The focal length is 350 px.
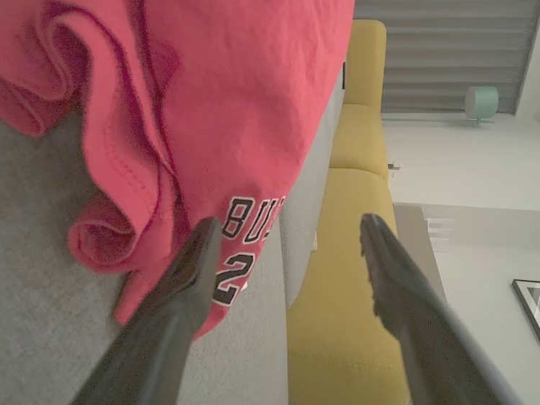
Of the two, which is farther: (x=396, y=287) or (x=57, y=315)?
(x=57, y=315)

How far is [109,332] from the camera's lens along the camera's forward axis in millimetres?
151

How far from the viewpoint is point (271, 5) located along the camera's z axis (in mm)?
124

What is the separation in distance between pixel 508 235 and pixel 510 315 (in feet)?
1.900

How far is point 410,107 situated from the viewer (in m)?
3.705

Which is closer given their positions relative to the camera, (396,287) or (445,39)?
(396,287)

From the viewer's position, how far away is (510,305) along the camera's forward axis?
66.79 inches

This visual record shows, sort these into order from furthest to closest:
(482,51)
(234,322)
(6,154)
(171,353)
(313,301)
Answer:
(482,51) > (313,301) > (234,322) > (6,154) > (171,353)

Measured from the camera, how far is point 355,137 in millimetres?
2172

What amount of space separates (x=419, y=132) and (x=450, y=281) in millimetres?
1754

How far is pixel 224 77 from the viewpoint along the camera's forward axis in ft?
0.419

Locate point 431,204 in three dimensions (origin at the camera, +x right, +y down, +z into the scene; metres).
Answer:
(0.972, 0.013, 2.056)

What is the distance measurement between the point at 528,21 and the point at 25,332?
426.2 cm

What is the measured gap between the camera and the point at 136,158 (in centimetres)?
12.3

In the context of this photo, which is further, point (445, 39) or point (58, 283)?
point (445, 39)

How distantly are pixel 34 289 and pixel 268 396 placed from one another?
36.9cm

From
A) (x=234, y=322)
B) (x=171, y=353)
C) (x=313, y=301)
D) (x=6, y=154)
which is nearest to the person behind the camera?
(x=171, y=353)

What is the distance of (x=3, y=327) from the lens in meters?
0.108

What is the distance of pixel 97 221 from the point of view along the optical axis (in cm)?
11.7

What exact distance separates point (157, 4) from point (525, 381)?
182.4cm

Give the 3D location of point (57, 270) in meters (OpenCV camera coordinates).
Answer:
(-0.074, 0.024, 0.124)

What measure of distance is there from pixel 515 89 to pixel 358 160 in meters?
2.711

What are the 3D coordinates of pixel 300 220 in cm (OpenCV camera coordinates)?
(7.1, 4.2, 81.6)
